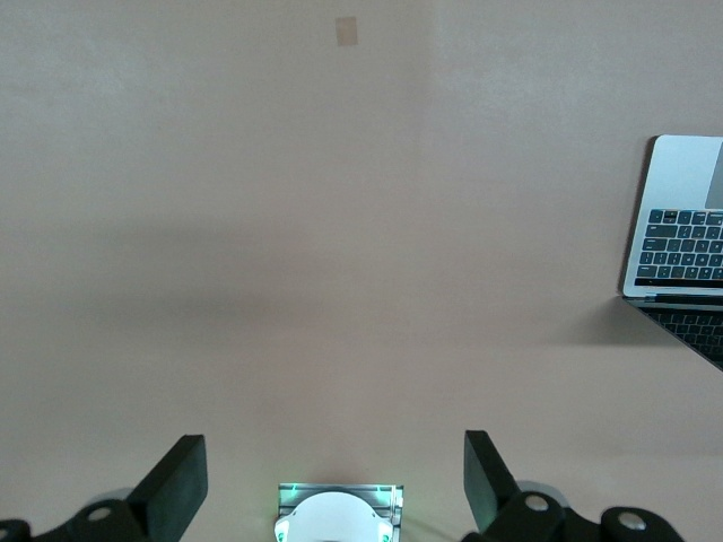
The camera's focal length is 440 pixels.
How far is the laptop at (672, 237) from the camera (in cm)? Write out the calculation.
Actual span ≈ 24.1 cm
Opposite edges: (672, 136), (672, 332)
Apparent span = 332 - 136 = 196 px
Distance = focal length × actual span / apparent span = 440 × 24.1 / 196 = 54.1 cm
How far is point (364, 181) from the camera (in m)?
0.548
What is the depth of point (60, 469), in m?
0.669
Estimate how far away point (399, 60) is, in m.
0.509
